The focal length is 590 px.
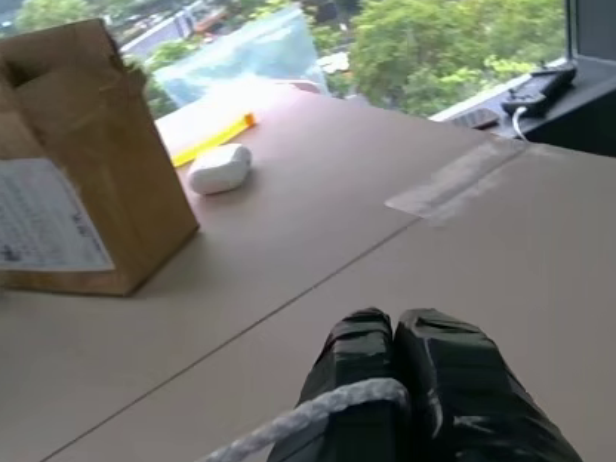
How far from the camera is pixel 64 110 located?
332 mm

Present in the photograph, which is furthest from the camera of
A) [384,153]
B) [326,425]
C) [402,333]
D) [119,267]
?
[384,153]

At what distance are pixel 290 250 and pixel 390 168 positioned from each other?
4.03 inches

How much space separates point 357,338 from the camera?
0.080 m

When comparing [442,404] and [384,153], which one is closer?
[442,404]

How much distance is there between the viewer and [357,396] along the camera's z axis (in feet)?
0.204

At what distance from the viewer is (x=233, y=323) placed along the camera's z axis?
30.1 centimetres

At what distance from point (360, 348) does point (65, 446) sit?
0.228m

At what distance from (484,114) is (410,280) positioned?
0.882 m

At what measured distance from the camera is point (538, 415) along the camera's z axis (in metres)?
0.063

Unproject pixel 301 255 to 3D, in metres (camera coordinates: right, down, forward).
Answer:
(-0.004, 0.015, 0.340)

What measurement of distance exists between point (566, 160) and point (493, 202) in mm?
55

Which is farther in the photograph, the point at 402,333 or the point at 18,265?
the point at 18,265

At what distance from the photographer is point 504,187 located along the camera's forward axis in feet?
1.104

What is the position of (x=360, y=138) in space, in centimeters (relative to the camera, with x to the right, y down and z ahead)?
(4.1, -7.2, 46.8)

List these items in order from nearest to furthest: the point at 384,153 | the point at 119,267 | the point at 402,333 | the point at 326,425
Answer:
1. the point at 326,425
2. the point at 402,333
3. the point at 119,267
4. the point at 384,153

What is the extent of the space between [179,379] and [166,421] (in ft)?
0.085

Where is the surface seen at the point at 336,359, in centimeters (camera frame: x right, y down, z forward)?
(0.4, 1.6, 7.3)

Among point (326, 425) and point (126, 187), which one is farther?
point (126, 187)

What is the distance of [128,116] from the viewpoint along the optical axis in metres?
0.371

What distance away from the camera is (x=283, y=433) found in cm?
6.2

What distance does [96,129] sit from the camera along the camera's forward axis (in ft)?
1.132

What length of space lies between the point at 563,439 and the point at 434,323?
25 millimetres
